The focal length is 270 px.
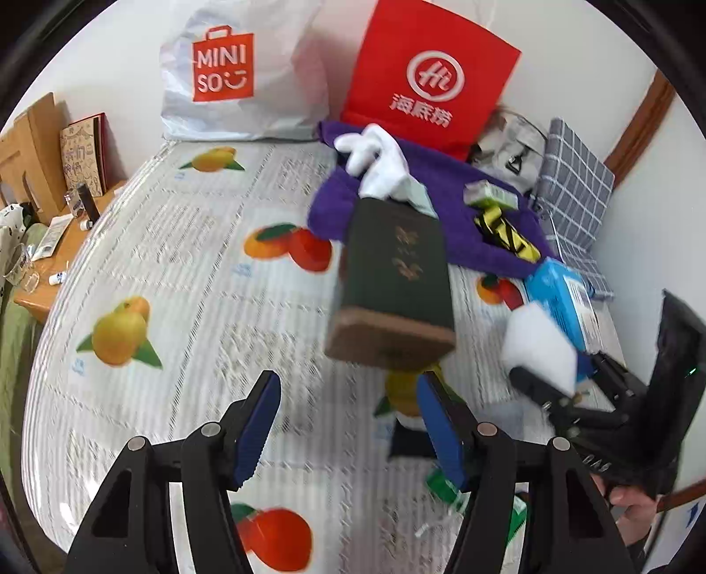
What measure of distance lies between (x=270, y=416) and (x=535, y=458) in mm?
100

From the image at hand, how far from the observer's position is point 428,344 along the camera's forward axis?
6.49 inches

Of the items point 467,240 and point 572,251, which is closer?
point 467,240

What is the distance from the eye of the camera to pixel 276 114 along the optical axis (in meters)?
0.279

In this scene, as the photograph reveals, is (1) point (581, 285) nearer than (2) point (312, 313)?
No

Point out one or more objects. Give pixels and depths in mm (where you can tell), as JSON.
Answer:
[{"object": "dark green box", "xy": [397, 283], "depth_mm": 170}, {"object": "white plastic bag", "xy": [238, 75]}, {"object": "bed sheet", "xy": [177, 274], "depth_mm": 199}]

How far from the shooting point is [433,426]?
3.60 inches

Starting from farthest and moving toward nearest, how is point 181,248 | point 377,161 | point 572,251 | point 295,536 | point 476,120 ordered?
point 572,251 → point 476,120 → point 377,161 → point 181,248 → point 295,536

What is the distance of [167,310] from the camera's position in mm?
182

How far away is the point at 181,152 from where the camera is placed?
0.277 m

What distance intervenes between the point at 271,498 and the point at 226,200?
27.5cm

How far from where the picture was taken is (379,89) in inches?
11.92

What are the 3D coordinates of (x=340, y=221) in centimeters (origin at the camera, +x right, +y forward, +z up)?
(-0.8, 24.1, 7.8)

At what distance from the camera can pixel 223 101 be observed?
0.234 m

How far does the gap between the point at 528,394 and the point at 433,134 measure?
0.398 metres

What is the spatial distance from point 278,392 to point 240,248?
159 mm

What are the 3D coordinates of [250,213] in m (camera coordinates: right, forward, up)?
(-0.099, 0.252, 0.095)

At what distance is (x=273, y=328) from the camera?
0.660 feet
